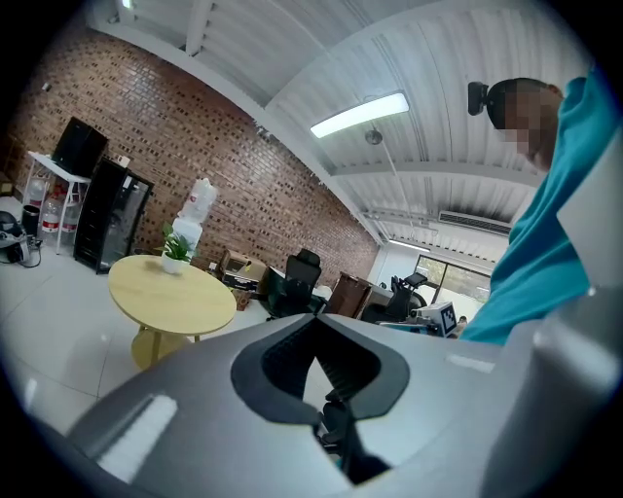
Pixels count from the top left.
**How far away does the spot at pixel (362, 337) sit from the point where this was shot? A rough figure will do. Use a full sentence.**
The spot at pixel (362, 337) has a depth from the camera of 3 in.

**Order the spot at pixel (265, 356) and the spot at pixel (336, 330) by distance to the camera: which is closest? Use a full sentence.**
From the camera's viewpoint, the closer of the spot at pixel (265, 356) and the spot at pixel (336, 330) is the spot at pixel (265, 356).

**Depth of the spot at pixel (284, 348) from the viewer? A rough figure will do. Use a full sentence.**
Looking through the camera, the spot at pixel (284, 348) is about 3 in away.

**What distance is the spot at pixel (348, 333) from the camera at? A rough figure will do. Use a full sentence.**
Measured from the camera, the spot at pixel (348, 333) is 3 in away.

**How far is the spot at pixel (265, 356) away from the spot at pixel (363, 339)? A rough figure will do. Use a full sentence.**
Going straight from the spot at pixel (265, 356) to the spot at pixel (363, 339) covers 2 in.

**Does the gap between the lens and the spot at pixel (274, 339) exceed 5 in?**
no

